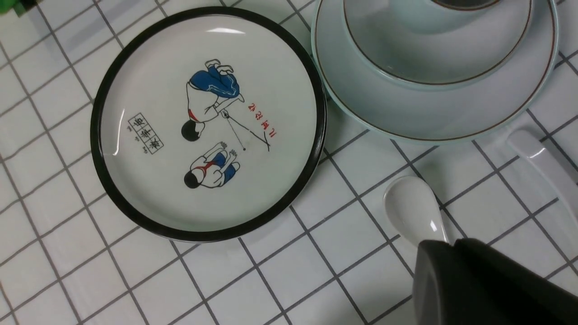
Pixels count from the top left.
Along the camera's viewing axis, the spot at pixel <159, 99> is thirty-four centimetres out.
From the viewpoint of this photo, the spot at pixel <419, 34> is thirty-two centimetres away.
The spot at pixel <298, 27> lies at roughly thirty-four centimetres from the camera.
